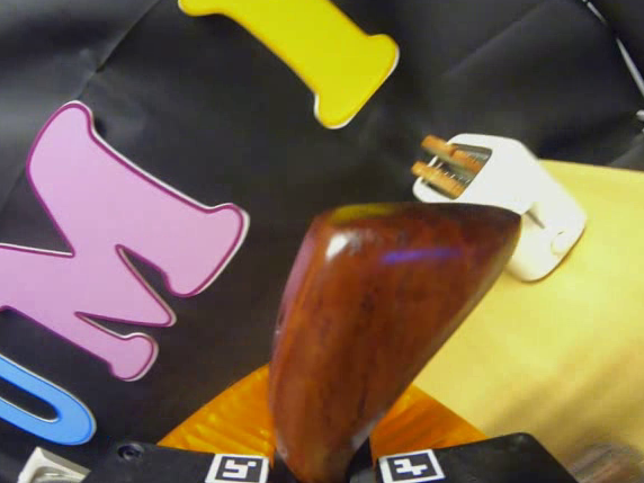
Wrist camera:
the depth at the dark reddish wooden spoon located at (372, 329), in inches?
2.2 inches.
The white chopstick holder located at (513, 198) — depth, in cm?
35.1 centimetres.
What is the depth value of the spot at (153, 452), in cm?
6.9 centimetres.
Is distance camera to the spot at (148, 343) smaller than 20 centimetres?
No.
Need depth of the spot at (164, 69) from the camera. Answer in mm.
350 millimetres.
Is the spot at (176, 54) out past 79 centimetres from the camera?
No.
